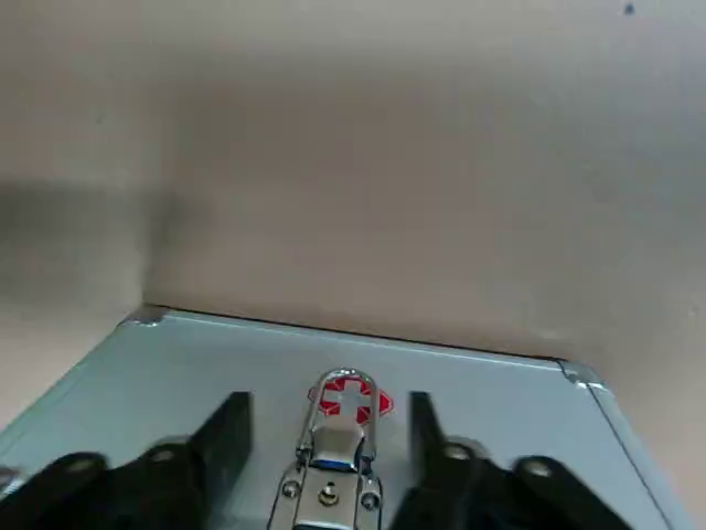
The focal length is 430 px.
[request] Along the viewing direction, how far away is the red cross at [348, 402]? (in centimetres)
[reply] 16.8
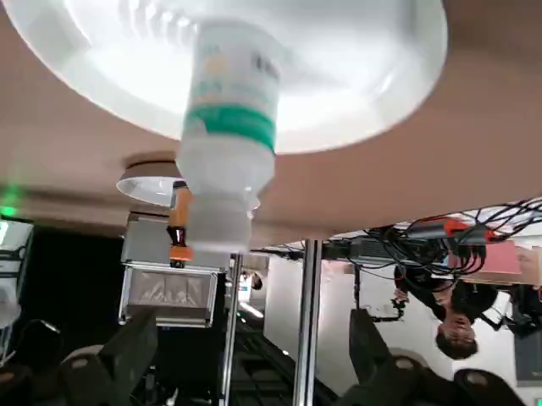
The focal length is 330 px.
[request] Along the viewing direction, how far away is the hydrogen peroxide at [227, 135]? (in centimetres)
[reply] 13.3
